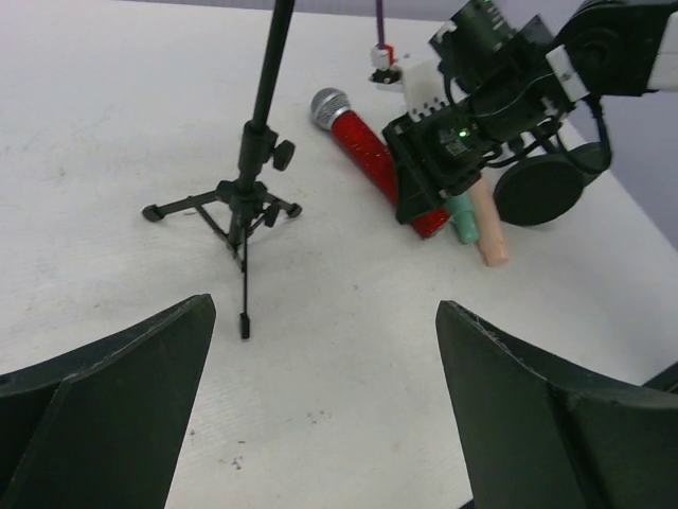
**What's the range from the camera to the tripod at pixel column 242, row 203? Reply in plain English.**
The distance from the camera to the tripod at pixel column 242, row 203 is 32.6 cm.

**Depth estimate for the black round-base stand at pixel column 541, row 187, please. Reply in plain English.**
From where the picture was taken, the black round-base stand at pixel column 541, row 187 is about 51.4 cm away.

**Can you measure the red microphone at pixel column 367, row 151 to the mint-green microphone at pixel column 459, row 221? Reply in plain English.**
The Euclidean distance from the red microphone at pixel column 367, row 151 to the mint-green microphone at pixel column 459, row 221 measures 14.1 cm.

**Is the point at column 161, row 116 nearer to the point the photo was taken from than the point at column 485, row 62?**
Nope.

